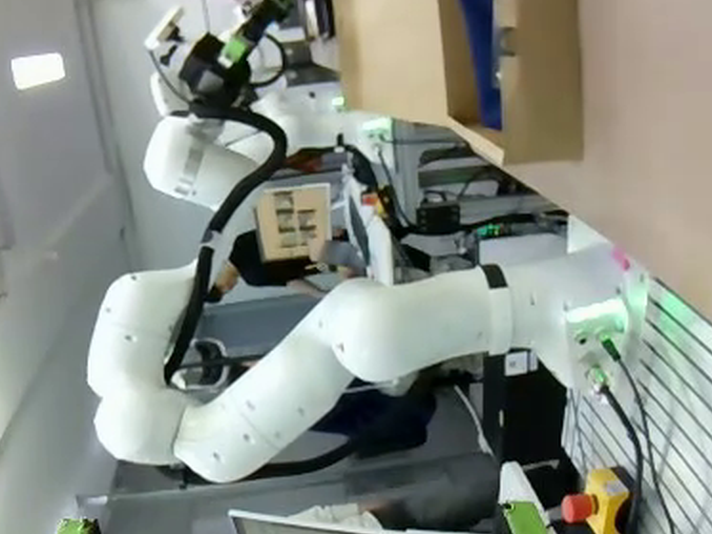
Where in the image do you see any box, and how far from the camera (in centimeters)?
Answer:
(533, 12), 59.8 cm
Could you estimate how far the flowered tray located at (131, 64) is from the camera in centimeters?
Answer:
not in view
